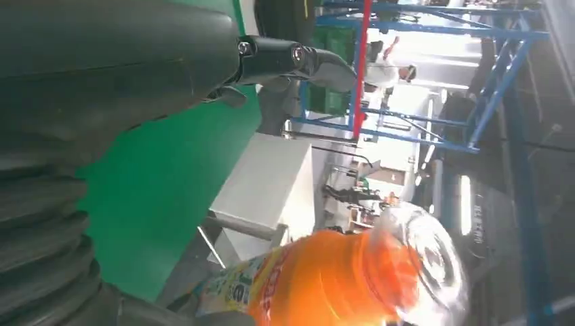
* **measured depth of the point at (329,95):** 2.85 metres
